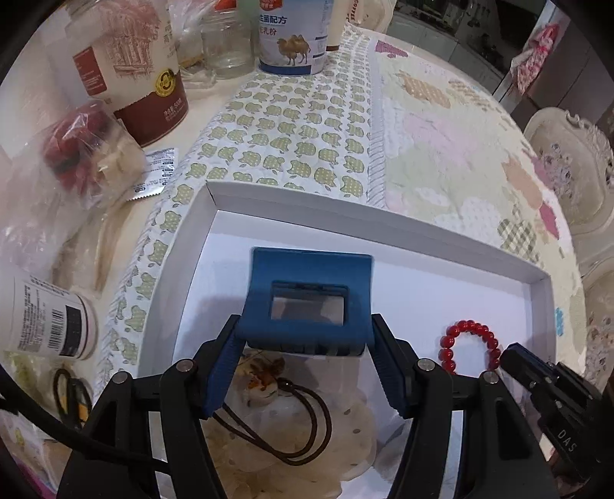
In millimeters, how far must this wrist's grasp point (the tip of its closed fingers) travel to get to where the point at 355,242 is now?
68

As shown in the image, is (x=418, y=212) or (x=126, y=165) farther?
(x=418, y=212)

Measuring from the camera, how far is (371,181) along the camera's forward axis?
19.3 centimetres

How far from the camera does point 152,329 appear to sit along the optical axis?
10.6cm

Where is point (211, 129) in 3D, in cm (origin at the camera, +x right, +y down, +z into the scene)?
(-9.7, -13.0, 20.0)

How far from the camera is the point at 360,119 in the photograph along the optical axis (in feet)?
0.740

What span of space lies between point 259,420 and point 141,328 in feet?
0.335

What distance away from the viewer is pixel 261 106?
22.0 centimetres

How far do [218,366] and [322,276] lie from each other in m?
0.060

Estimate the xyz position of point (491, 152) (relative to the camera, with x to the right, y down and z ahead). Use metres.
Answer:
(0.285, -0.164, 0.256)

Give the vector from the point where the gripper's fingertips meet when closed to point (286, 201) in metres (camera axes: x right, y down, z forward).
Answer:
(-0.013, -0.071, 0.017)

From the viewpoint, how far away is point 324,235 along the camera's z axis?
165 millimetres

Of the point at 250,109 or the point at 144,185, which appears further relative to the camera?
the point at 250,109

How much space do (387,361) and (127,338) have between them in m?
0.163

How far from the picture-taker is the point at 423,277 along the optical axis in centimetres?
16.3

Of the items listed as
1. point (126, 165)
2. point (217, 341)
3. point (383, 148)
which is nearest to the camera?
point (217, 341)

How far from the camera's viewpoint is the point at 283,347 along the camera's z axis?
0.099 metres

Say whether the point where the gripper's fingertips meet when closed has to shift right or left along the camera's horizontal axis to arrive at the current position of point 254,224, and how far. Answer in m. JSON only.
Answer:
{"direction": "left", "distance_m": 0.037}

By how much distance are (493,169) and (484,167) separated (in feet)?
0.078

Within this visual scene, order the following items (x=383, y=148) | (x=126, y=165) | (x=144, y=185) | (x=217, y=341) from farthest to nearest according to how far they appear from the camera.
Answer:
(x=383, y=148) → (x=144, y=185) → (x=126, y=165) → (x=217, y=341)

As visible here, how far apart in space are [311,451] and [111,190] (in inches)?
8.60

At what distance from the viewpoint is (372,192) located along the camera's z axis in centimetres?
18.8

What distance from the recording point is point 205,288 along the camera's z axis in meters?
0.144

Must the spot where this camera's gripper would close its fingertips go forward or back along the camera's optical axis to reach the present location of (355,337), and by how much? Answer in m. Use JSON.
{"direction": "back", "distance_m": 0.034}

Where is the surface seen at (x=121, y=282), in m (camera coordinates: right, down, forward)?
(-0.141, 0.018, 0.138)

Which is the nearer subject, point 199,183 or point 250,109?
point 199,183

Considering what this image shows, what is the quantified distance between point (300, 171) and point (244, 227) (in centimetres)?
6.8
